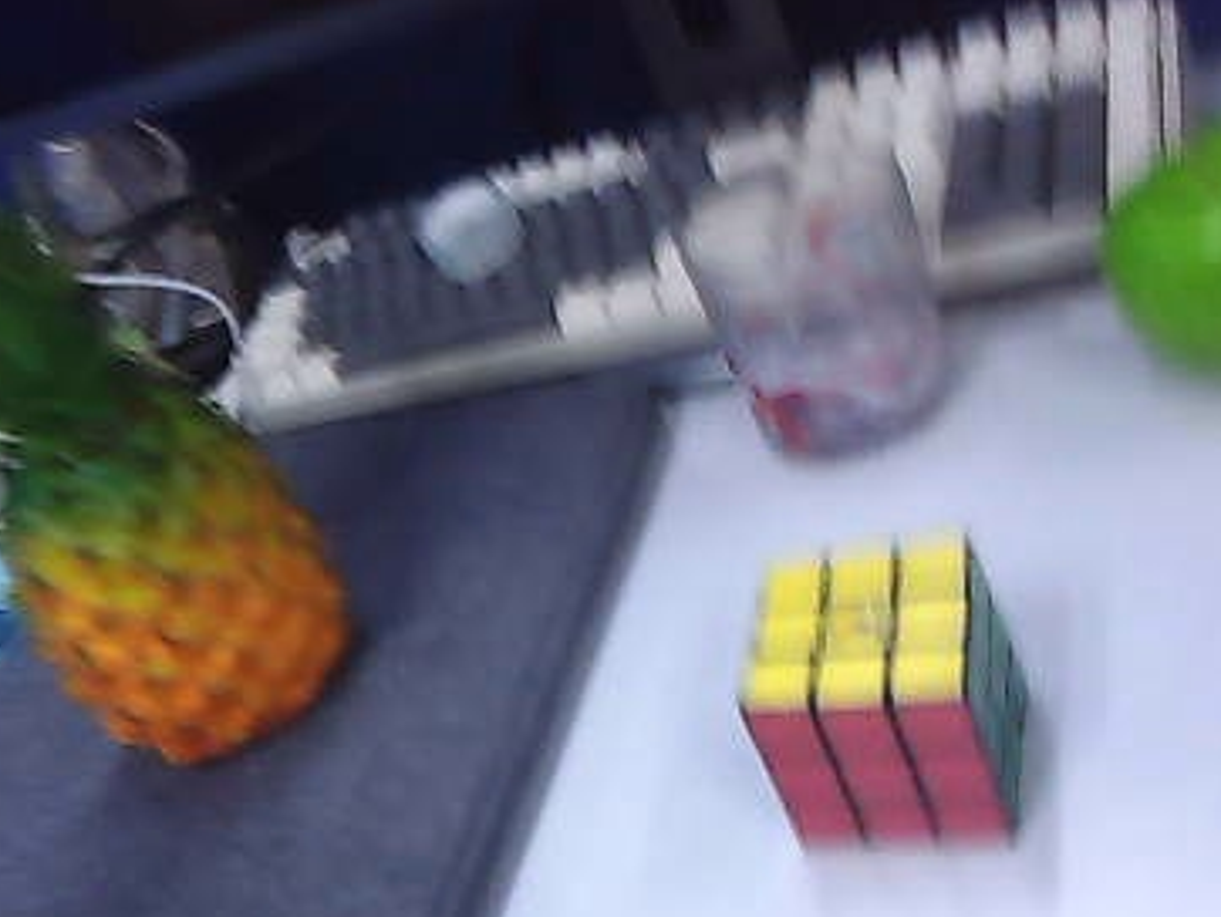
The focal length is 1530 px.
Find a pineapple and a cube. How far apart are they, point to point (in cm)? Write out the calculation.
Pineapple: at (180, 591), depth ≈ 49.6 cm
Cube: at (885, 675), depth ≈ 38.4 cm
Gap in the image plane ≈ 19.7 cm
Depth gap = 49.6 − 38.4 = 11.2 cm
Total distance = √(gap in the image plane² + depth gap²) = √(19.7² + 11.2²) = 22.7 cm
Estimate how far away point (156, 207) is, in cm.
79.0
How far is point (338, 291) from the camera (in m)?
0.758
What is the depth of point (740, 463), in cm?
58.1
